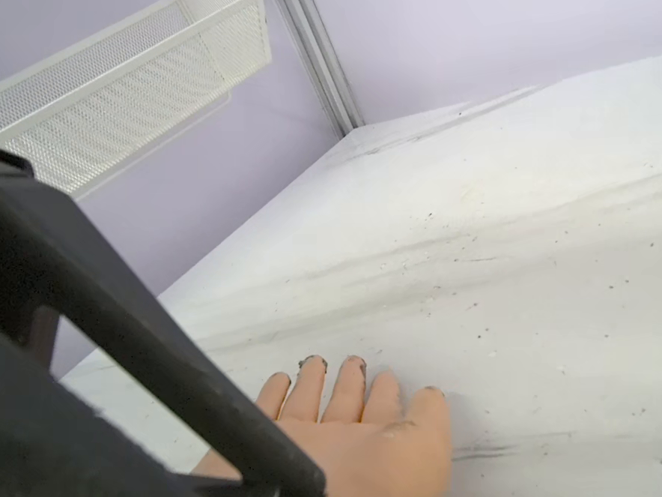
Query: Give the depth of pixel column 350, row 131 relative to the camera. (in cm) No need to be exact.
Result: 77
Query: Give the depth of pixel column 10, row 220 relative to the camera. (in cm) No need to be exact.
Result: 9
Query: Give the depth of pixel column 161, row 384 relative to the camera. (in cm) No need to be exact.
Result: 9
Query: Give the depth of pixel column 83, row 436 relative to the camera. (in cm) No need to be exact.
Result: 6
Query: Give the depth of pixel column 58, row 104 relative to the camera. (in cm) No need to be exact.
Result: 41
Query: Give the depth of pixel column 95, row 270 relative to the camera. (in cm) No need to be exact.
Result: 9
